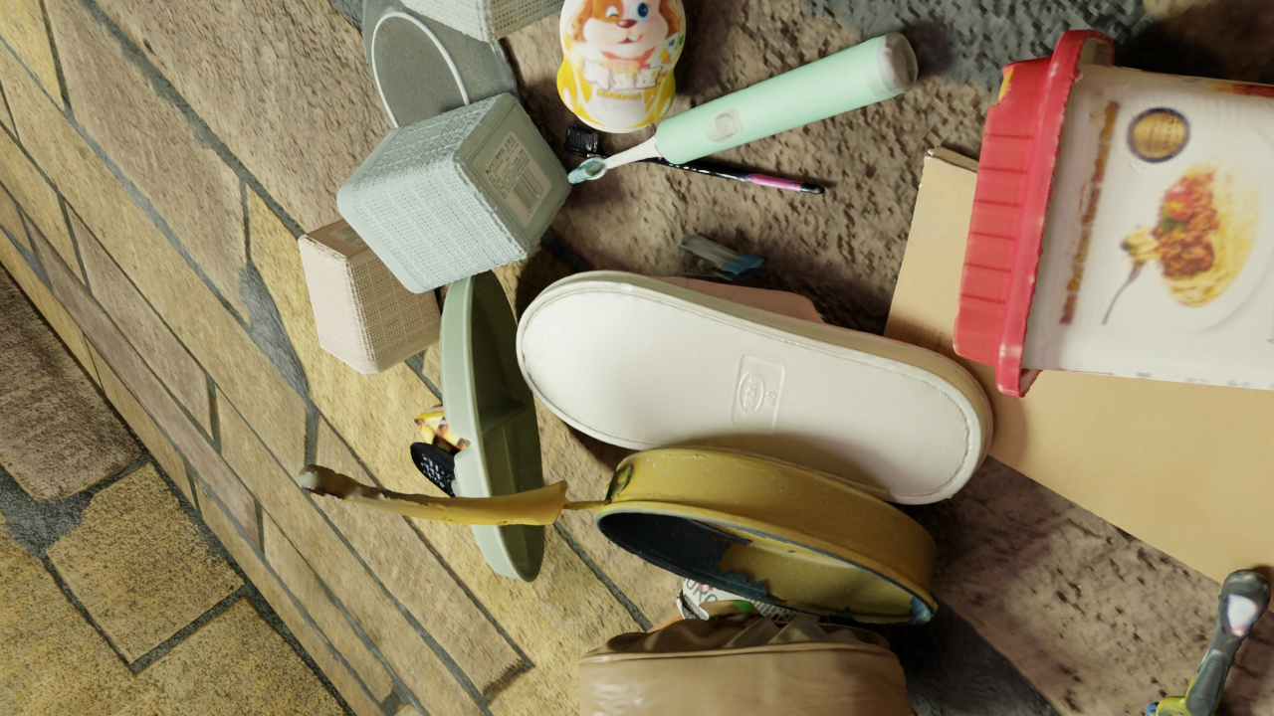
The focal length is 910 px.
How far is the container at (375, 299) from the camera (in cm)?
80.5
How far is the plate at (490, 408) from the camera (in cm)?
65.8
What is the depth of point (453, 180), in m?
0.55
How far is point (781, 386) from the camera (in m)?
0.48
